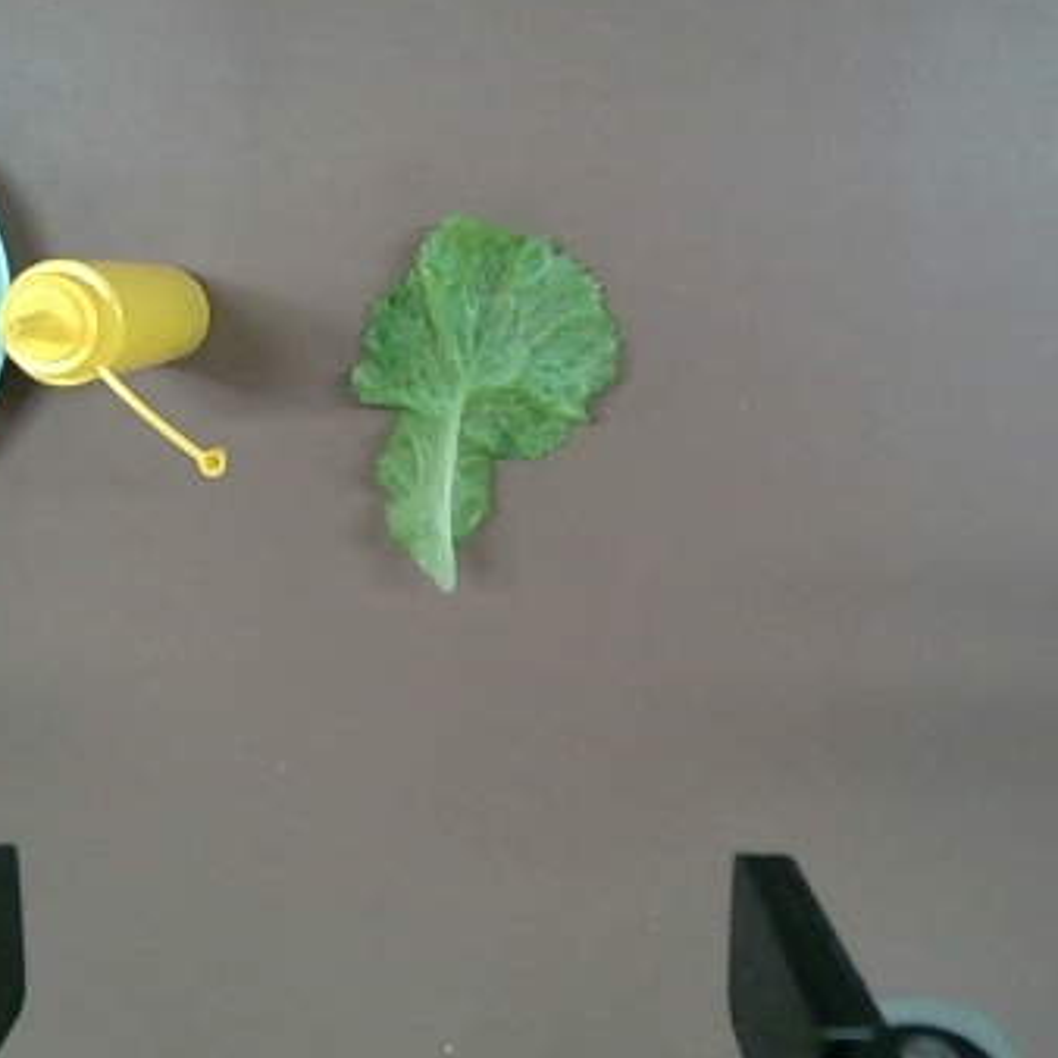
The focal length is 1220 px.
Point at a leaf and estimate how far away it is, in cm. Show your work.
Pixel: (493, 349)
Endpoints: (380, 485), (567, 253)
Apparent size = sqrt((567 - 380)^2 + (485 - 253)^2) = 298 px
Real size ≈ 14.2 cm
Depth = focal length * real size / apparent size = 1220 * 14.2 / 298 = 58.1 cm
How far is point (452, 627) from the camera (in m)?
0.613
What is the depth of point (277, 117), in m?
0.579
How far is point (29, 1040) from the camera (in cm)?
65.5
